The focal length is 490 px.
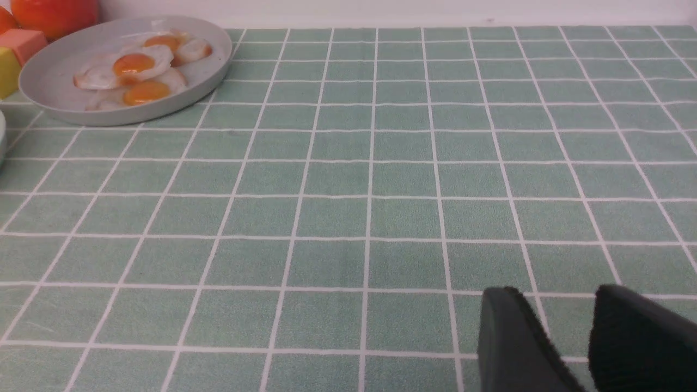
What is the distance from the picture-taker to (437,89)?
0.44 meters

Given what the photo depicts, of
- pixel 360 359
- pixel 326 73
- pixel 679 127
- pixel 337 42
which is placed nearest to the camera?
pixel 360 359

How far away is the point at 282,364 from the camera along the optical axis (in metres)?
0.25

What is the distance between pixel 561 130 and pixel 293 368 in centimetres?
27.6

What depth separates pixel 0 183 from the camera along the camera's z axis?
36.4 centimetres

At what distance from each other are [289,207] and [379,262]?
77 mm

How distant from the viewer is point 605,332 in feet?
0.34

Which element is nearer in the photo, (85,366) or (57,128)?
(85,366)

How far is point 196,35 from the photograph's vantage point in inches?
20.16

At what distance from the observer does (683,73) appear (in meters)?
0.45

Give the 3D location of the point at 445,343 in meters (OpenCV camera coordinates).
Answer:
(0.045, 0.072, 0.257)

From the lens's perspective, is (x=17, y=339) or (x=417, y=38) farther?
(x=417, y=38)

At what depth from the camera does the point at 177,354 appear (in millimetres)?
257

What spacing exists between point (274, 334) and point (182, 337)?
0.160 feet

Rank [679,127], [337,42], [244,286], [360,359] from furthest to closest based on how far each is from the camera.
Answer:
1. [337,42]
2. [679,127]
3. [244,286]
4. [360,359]

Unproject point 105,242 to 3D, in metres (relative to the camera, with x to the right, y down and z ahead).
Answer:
(-0.162, 0.024, 0.318)

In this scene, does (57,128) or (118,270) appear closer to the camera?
(118,270)

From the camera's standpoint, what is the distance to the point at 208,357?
0.839 ft

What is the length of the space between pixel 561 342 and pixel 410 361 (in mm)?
79

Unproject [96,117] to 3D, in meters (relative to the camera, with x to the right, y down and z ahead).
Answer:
(-0.212, -0.071, 0.401)

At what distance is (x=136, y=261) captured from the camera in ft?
1.00

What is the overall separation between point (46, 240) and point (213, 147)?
5.13 inches

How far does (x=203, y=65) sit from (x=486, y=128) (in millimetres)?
274
